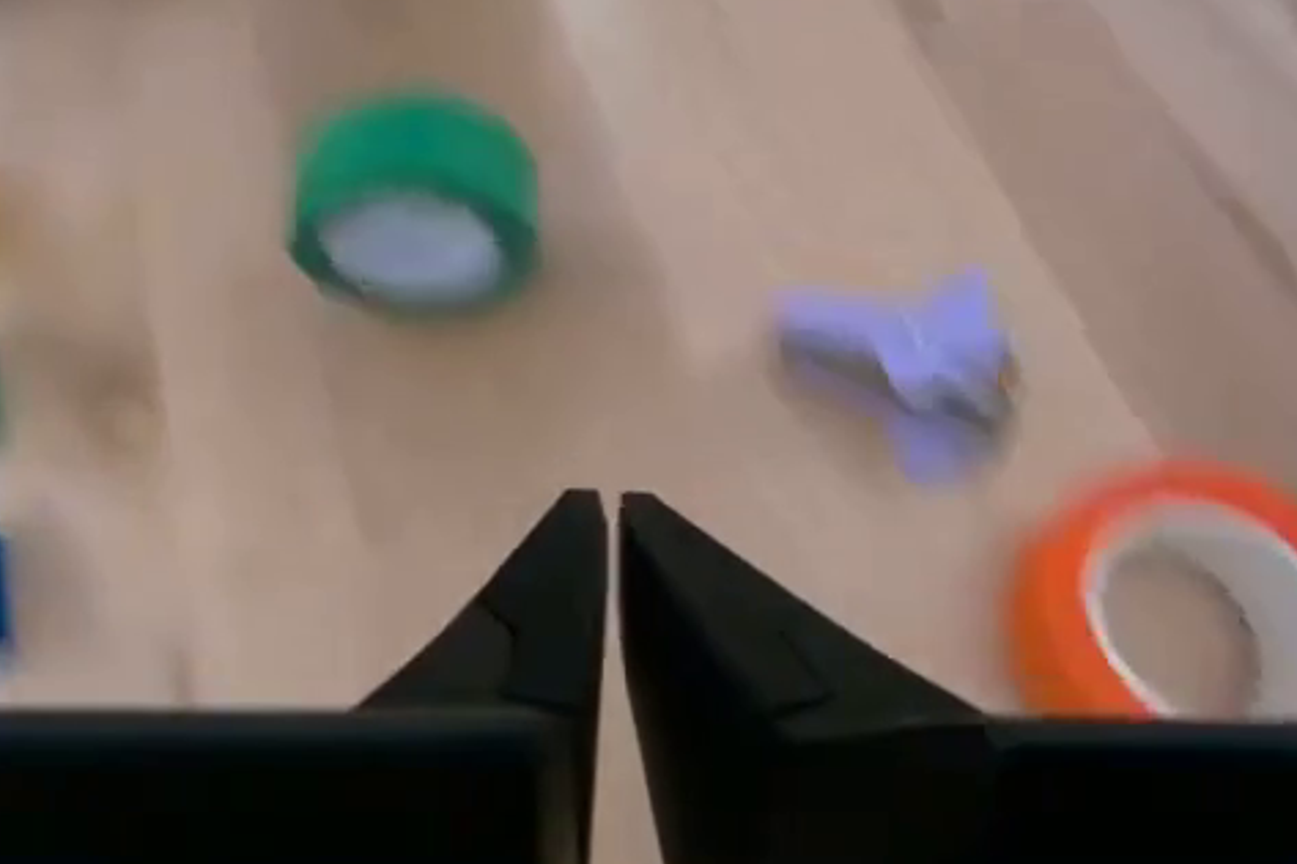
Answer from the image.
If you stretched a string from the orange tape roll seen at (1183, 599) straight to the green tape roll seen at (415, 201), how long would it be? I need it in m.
0.189

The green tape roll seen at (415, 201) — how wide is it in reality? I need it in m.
0.055

